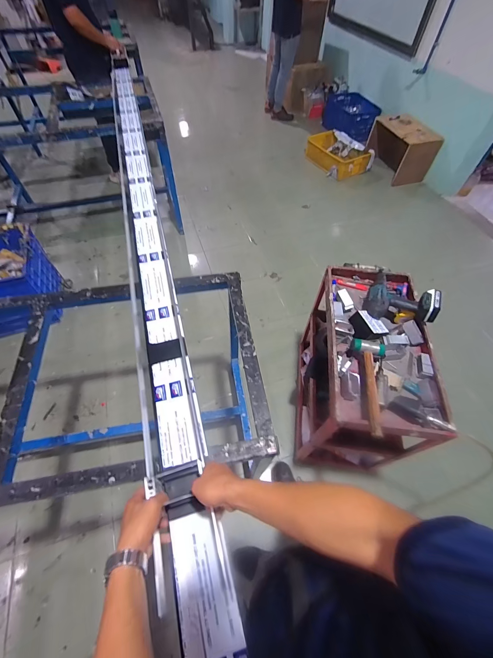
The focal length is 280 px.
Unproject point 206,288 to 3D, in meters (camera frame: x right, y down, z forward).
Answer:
(-0.144, -0.145, 0.993)

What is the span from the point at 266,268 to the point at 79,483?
5.992 feet

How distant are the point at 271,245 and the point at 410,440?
72.72 inches

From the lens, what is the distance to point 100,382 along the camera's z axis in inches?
64.34

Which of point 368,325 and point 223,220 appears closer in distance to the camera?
point 368,325

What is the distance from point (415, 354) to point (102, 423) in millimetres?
1537

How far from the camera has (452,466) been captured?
128.4 centimetres

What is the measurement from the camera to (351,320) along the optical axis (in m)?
1.045

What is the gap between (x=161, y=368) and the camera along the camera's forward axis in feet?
2.425

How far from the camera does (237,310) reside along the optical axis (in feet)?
3.010

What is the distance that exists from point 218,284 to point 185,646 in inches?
34.32

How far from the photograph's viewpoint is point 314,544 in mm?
355

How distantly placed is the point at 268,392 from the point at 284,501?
1.255 metres

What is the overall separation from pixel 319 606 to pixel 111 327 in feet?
5.483

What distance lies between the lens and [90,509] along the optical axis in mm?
1300

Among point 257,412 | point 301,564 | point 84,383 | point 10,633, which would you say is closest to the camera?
point 301,564

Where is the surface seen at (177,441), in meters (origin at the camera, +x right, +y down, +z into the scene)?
(-0.160, 0.259, 0.643)

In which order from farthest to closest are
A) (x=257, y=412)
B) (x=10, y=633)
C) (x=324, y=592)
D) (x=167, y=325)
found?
1. (x=10, y=633)
2. (x=167, y=325)
3. (x=257, y=412)
4. (x=324, y=592)

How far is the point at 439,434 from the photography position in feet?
2.712

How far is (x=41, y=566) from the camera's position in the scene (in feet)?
3.944

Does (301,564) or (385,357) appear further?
(385,357)

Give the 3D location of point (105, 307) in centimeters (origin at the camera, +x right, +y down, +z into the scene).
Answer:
(-86.6, -13.0, 171.4)

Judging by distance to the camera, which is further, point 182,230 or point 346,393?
point 182,230
